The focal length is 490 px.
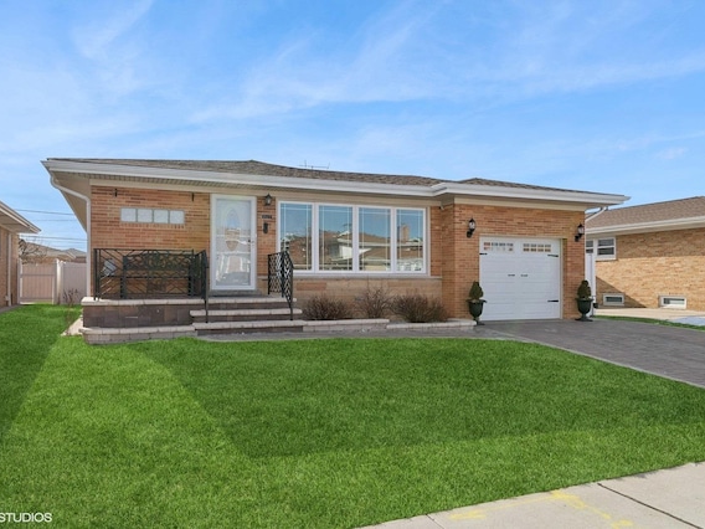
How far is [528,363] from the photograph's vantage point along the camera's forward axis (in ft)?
22.2

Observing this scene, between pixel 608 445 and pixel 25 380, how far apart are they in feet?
19.7

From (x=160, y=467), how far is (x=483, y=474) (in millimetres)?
2250

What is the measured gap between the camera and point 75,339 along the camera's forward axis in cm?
835

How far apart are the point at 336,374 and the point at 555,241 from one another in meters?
8.89

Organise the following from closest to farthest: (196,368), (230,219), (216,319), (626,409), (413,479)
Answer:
(413,479), (626,409), (196,368), (216,319), (230,219)

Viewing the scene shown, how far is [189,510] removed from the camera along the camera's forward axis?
2816 millimetres

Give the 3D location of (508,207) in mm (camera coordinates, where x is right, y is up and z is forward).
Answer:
(3835, 1392, 12128)

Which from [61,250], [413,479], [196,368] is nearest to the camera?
[413,479]

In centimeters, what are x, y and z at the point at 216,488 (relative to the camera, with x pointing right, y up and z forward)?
(-86, -142, 310)

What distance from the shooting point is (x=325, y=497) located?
3026 millimetres

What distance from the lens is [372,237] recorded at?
1159cm

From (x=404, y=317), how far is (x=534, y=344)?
339 centimetres

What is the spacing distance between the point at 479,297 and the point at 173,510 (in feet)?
30.8

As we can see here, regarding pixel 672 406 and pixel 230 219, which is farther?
pixel 230 219

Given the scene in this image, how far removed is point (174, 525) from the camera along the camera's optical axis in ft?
8.73

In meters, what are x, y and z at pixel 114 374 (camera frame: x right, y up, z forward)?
(-2.81, -1.30, 5.75)

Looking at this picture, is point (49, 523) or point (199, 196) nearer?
point (49, 523)

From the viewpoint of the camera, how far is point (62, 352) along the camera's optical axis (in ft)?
23.5

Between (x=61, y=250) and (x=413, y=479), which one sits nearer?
(x=413, y=479)

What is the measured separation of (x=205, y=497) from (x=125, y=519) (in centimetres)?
45

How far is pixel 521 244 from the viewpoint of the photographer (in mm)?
12384

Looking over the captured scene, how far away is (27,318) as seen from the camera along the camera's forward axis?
1248 cm
